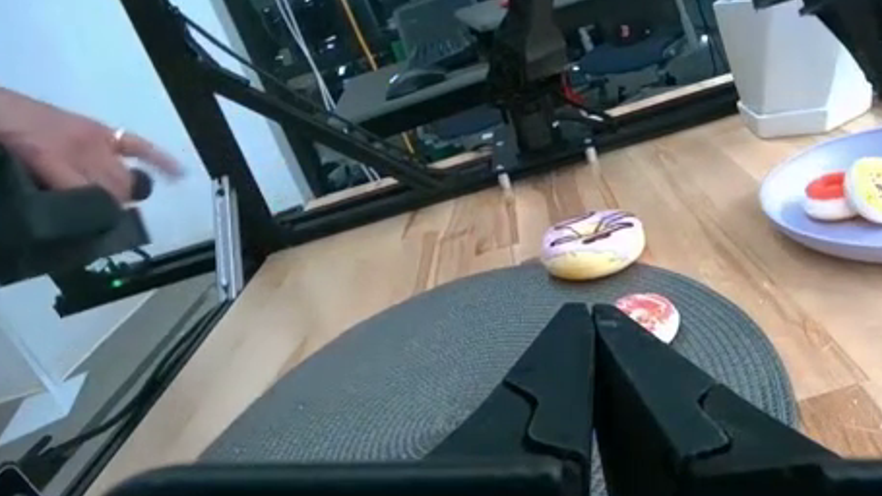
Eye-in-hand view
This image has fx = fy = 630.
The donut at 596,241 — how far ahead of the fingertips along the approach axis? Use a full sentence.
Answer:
The remaining forward travel before the fingers are even with the donut at 596,241 is 34.2 cm.
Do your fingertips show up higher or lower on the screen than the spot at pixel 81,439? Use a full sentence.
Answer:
In the image, the fingertips appear higher than the spot at pixel 81,439.
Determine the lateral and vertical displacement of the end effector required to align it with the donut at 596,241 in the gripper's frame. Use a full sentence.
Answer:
Aligning the claw with the donut at 596,241 in the gripper's own frame takes 3.3 cm right and 12.4 cm down.
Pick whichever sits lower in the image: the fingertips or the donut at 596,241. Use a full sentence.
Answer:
In the image, the fingertips appear lower than the donut at 596,241.
